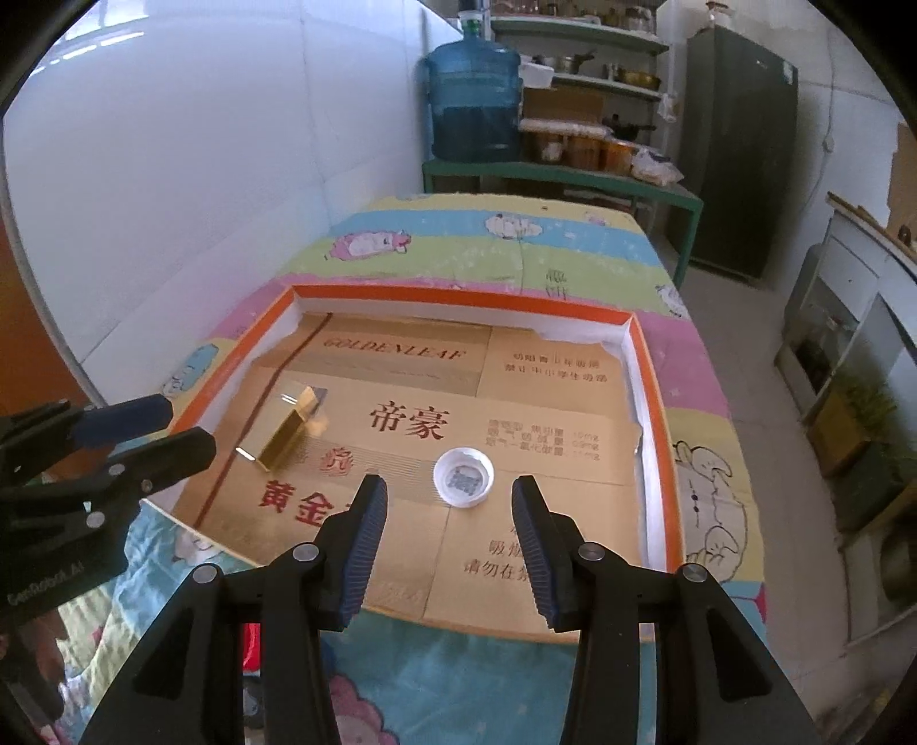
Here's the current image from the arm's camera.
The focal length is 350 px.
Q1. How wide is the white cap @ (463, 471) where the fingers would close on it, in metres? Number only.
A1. 0.031

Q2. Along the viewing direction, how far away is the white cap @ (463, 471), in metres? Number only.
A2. 0.183

